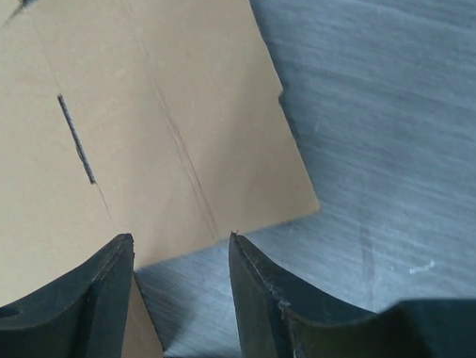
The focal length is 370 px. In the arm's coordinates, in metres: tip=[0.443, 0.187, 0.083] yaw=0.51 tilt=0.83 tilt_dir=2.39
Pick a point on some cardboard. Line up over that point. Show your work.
Cardboard: at (151, 52)
Spot straight below the gripper: (216, 215)
Error right in the picture ≈ -0.036 m
Error up in the picture ≈ 0.093 m
Picture right, in the arm's axes = (cos(yaw), sin(yaw)) = (cos(0.51), sin(0.51)) = (0.873, 0.488)
Picture up, in the arm's axes = (-sin(yaw), cos(yaw)) = (-0.488, 0.873)
Move = error right × picture right + error up × picture up = -0.036 × (0.873, 0.488) + 0.093 × (-0.488, 0.873) = (-0.077, 0.064) m
Target = tip + move = (0.443, 0.187) + (-0.077, 0.064) = (0.366, 0.251) m
Length of the move = √((-0.077)² + 0.064²) = 0.100 m
Lined up already (within 0.02 m)? 0.100 ≥ 0.02, so no
